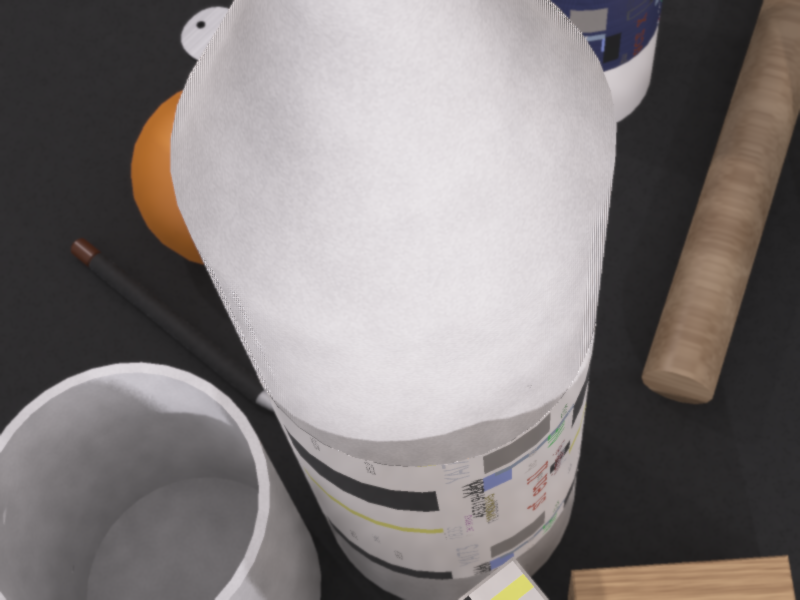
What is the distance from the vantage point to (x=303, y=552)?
0.432m

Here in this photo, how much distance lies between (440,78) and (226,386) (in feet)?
0.972

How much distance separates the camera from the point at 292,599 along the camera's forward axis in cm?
42.2

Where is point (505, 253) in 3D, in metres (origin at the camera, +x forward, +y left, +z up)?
(0.246, -0.019, 0.008)

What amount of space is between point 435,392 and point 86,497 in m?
0.209

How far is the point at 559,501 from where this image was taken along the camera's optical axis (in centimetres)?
41.5

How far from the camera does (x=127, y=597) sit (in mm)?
468

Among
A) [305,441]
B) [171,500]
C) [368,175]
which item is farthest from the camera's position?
[171,500]

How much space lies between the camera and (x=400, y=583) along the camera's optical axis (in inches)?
17.40

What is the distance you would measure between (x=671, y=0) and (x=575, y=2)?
112 mm

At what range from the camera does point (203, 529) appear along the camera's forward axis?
1.561 ft

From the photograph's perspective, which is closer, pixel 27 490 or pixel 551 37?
pixel 551 37

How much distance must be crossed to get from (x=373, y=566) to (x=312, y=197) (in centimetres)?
22.7

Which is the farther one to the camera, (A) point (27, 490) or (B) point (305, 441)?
(A) point (27, 490)

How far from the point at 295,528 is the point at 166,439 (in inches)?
2.25

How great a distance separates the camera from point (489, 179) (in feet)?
0.775

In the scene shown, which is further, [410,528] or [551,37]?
[410,528]

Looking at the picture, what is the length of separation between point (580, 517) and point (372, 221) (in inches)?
10.24

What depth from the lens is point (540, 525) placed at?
41.3 cm

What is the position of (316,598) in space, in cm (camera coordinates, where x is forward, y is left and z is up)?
(45.9, 2.8, -10.0)

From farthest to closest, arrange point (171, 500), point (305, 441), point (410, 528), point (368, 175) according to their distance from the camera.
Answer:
point (171, 500), point (410, 528), point (305, 441), point (368, 175)

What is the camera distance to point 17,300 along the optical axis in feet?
1.717

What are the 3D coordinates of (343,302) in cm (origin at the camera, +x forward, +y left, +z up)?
(24.7, 1.0, 0.0)
